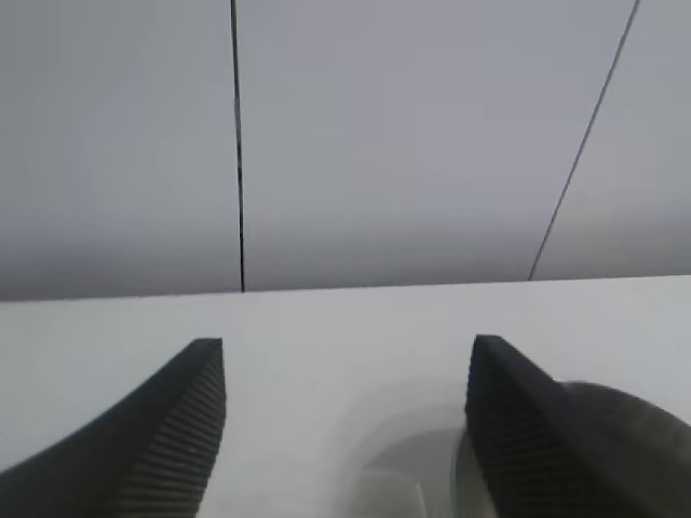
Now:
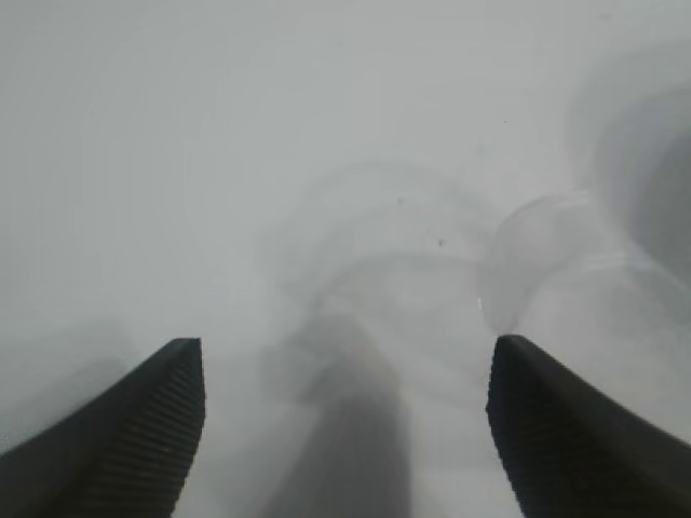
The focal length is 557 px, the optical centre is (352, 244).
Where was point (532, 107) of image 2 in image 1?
[311, 435]
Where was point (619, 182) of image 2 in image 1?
[343, 487]
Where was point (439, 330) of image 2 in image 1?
out of view
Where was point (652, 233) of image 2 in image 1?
out of view
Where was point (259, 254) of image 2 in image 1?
out of view
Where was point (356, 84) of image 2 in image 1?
hidden
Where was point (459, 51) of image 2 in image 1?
[280, 392]
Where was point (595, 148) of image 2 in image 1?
[336, 463]
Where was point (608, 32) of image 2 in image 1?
[364, 376]
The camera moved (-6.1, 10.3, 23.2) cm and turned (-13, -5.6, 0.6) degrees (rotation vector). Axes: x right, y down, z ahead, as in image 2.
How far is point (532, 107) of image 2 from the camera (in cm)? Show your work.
Same point in image 1: (311, 435)
Lens distortion: small
With the camera's turn undone = (311, 435) rotated by (13, 5.6, -0.6) degrees = (368, 302)
Shift in y = 302 - 107 = 195 px
Pixels from centre = 302 - 244 = 58 px
Depth = (focal length * move down - pixels from centre * move ahead) / shift = (557 * 10.3 - 58 * 23.2) / 195 = (5737.1 - 1345.6) / 195 = 4391.5 / 195 = 22.5 cm
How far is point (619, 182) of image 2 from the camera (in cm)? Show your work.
Same point in image 1: (343, 487)
Lens distortion: small
With the camera's turn undone = (343, 487) rotated by (13, 5.6, -0.6) degrees = (398, 348)
Shift in x = 398 - 619 = -221 px
Pixels from centre = 398 - 352 = 46 px
Depth = (focal length * move right - pixels from centre * move ahead) / shift = (557 * (-6.1) - 46 * 23.2) / (-221) = (-3397.7 - 1067.2) / (-221) = -4464.9 / (-221) = 20.2 cm
